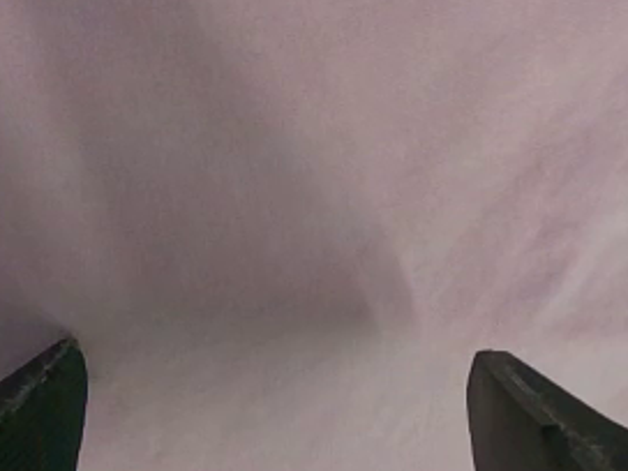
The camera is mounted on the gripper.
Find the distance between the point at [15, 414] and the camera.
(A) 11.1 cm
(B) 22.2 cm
(A)
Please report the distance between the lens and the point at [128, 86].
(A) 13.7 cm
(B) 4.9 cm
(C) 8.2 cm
(A)
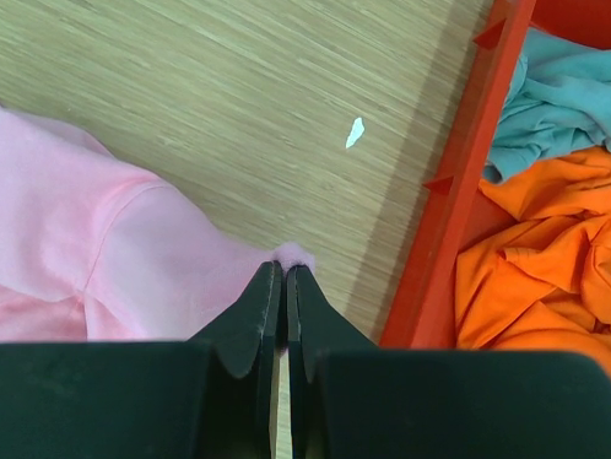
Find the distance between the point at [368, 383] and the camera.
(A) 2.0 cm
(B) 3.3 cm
(B)
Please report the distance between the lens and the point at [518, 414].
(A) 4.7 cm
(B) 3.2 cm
(B)
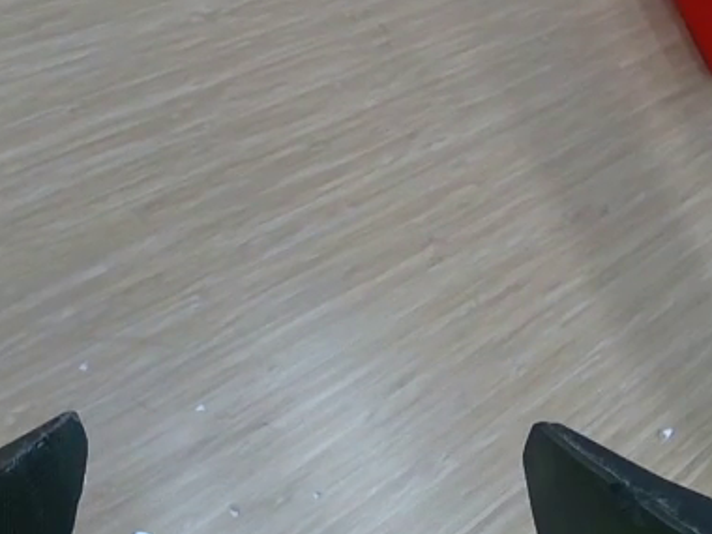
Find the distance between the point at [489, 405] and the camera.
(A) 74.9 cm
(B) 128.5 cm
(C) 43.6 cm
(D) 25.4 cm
(C)
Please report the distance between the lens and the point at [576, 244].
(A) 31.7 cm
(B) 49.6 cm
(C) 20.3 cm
(B)
